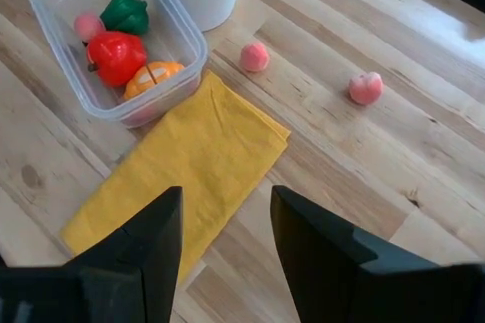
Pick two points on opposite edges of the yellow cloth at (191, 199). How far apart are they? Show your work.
Actual size ≈ 12.0 cm
Edges: (131, 153), (224, 225)
Size in pixels = sqrt((224 - 131)^2 + (225 - 153)^2) = 118 px
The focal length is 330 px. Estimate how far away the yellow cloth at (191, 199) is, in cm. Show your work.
Distance from the camera = focal length * actual size / size in pixels = 330 * 12.0 / 118 = 33.6 cm
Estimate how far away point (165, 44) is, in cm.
38.2
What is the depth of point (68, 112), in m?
0.372
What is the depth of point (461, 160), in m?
0.324
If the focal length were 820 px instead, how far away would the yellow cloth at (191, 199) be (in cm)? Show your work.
Distance from the camera = focal length * actual size / size in pixels = 820 * 12.0 / 118 = 83.4 cm
